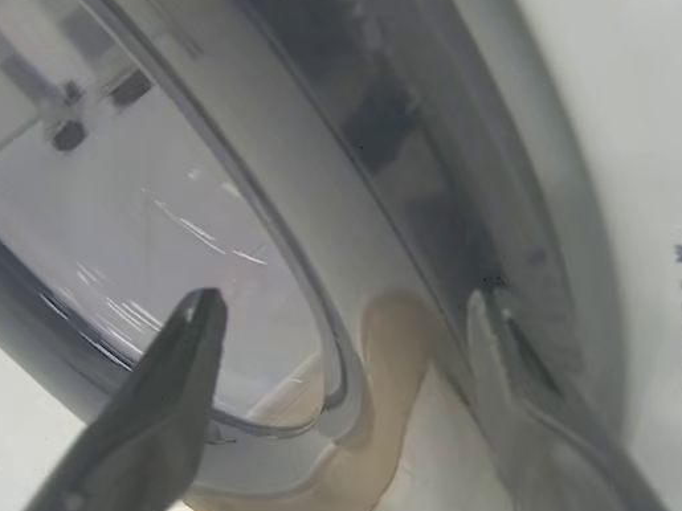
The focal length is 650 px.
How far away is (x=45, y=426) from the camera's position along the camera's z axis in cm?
98.4

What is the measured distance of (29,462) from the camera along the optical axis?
3.064ft

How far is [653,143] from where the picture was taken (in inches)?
4.28

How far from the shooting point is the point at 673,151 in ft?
0.353

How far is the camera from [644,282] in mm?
131

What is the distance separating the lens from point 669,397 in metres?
0.151

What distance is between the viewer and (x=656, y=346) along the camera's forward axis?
0.142 meters

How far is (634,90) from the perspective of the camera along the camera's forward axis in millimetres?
104
